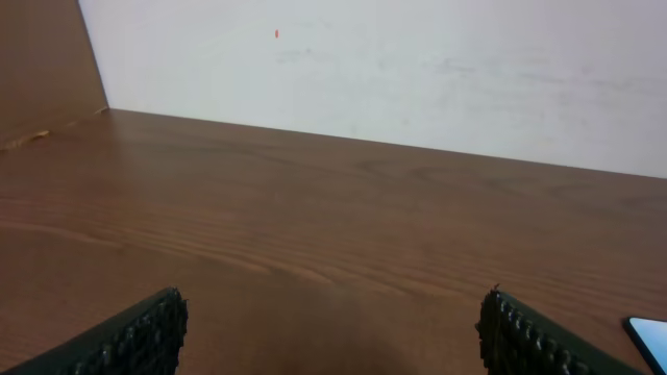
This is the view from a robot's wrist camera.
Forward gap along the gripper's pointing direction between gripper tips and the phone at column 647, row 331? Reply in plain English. Measured along the approach axis, the fingertips are short of the phone at column 647, row 331 by 135 millimeters.
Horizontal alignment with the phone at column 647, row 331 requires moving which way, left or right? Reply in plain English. Measured against the claw, the phone at column 647, row 331 lies right.
